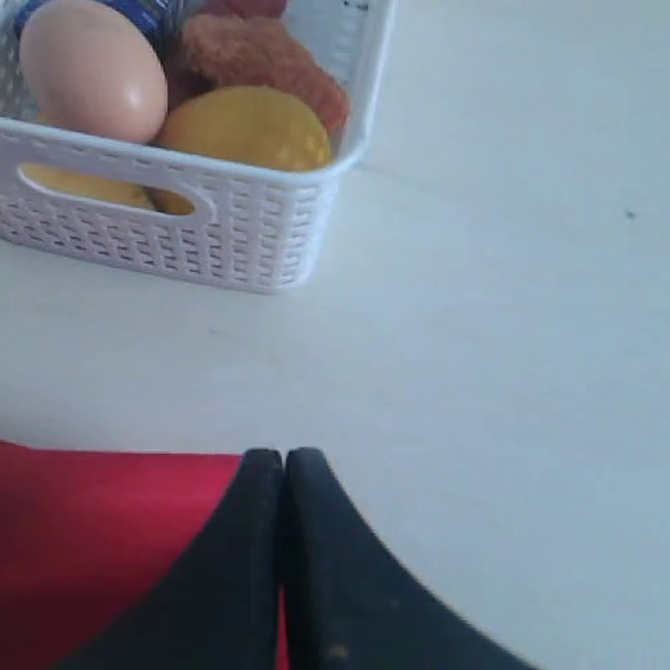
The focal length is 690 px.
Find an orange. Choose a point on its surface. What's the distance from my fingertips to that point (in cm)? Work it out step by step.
Where the fingertips would meet: pixel (288, 501), depth ~ 12.0 cm
Orange: pixel (246, 129), depth ~ 22.8 cm
Ahead = object depth - fingertip depth = 22.8 - 12.0 = 10.8 cm
Right of the fingertips ~ -1.3 cm
Down from the fingertips ~ -9.3 cm
Total distance = sqrt(ahead**2 + right**2 + down**2) = sqrt(10.8**2 + (-1.3)**2 + (-9.3)**2) = 14.3 cm
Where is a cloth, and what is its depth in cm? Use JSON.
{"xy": [3, 545], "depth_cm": 21.2}
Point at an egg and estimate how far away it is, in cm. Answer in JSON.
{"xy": [92, 66], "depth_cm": 21.7}
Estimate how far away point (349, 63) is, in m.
0.303
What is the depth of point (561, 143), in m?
0.296
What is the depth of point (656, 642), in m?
0.214
